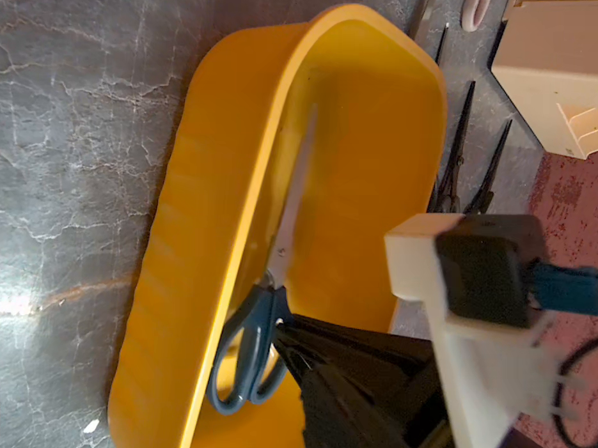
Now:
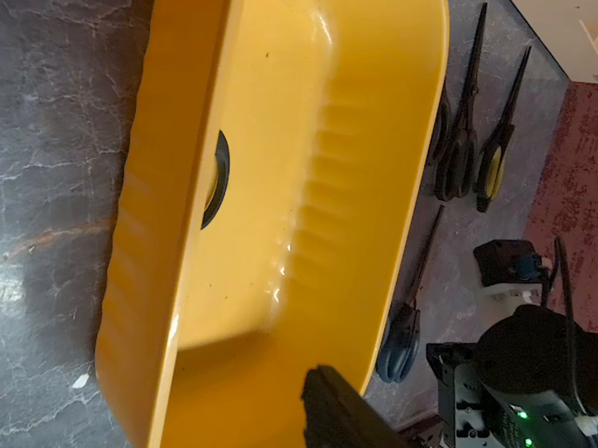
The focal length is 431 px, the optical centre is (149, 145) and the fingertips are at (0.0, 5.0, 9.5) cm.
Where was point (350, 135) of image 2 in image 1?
[352, 209]
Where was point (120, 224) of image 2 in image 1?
[142, 280]
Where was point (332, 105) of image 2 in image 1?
[338, 180]
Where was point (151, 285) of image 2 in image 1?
[173, 338]
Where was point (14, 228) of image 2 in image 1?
[49, 283]
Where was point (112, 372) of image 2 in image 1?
[125, 418]
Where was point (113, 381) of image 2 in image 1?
[125, 426]
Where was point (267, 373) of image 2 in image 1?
[261, 424]
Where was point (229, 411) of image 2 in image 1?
out of view
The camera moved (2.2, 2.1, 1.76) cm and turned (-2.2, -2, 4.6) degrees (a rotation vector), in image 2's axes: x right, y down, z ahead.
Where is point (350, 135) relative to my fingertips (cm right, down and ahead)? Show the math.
Match in image 1: (352, 209)
Lens distortion: small, but non-square pixels can throw off triangulation
Depth by eye ≈ 26.2 cm
Right of the camera = (x - centre x) * depth / focal length = (350 - 149) * 26.2 / 431 = 12.2 cm
Down from the camera = (y - centre y) * depth / focal length = (135 - 145) * 26.2 / 431 = -0.6 cm
From the fingertips = (right, down, depth) - fingertips = (12.2, -0.6, 26.2) - (0.0, 5.0, 9.5) = (12.2, -5.6, 16.7) cm
Between the fingers? no
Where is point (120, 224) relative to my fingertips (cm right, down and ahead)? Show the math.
Match in image 1: (142, 280)
Lens distortion: small
With the camera's turn undone = (142, 280) rotated by (2.2, 2, -4.6) degrees = (167, 262)
Parallax in x = 167 - 120 = 47 px
Pixels from centre = 167 - 149 = 18 px
Depth = (focal length * move right - pixels from centre * move ahead) / parallax = (431 * 2.2 - 18 * 1.76) / 47 = (948.2 - 31.68) / 47 = 916.52 / 47 = 19.5 cm
Right of the camera ≈ -1.3 cm
Down from the camera ≈ 3.4 cm
From the fingertips = (right, down, depth) - fingertips = (-1.3, 3.4, 19.5) - (0.0, 5.0, 9.5) = (-1.3, -1.6, 10.0) cm
Between the fingers? no
